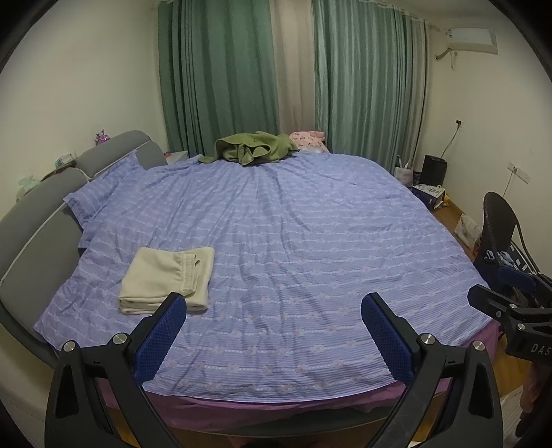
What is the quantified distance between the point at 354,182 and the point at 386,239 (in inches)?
22.20

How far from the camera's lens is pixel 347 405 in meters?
0.392

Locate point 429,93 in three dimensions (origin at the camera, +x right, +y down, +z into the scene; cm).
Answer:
(218.4, -195.7, 185.1)

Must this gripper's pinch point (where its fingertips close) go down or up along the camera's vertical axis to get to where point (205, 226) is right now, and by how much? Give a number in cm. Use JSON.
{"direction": "up", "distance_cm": 6.0}

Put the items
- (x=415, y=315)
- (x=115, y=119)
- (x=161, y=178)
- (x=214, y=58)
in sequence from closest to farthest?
(x=415, y=315) < (x=161, y=178) < (x=115, y=119) < (x=214, y=58)

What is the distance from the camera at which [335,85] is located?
1.898 metres

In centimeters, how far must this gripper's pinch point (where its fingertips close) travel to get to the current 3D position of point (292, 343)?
43.7

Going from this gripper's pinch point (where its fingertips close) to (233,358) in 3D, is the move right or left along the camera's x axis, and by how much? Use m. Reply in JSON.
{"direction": "left", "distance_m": 0.101}

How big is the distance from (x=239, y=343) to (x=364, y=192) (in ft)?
3.363

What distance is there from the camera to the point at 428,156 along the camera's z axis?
213.4 centimetres

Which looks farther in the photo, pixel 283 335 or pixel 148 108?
pixel 148 108

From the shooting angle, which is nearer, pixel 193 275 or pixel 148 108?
pixel 193 275

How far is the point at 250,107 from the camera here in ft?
7.020

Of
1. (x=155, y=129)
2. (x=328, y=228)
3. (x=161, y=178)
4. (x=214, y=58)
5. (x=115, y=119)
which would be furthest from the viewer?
(x=155, y=129)

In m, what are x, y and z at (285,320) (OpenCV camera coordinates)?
(0.031, 0.238, 0.541)

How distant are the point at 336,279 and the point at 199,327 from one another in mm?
438

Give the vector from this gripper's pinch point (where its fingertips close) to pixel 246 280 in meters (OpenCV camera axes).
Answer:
(-0.086, 0.116, 0.527)

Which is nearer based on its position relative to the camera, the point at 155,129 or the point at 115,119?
the point at 115,119

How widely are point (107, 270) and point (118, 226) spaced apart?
0.205 metres

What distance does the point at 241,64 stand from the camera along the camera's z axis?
70.86 inches

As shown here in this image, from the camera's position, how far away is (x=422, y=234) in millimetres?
825

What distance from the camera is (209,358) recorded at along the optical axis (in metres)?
0.448

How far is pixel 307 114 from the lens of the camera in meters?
2.181

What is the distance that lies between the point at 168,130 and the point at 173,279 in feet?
7.792

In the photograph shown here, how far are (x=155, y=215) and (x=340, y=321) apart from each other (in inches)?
34.77

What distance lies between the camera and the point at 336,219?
89.8 centimetres

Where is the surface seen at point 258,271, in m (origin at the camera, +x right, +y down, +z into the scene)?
(-0.049, 0.125, 0.683)
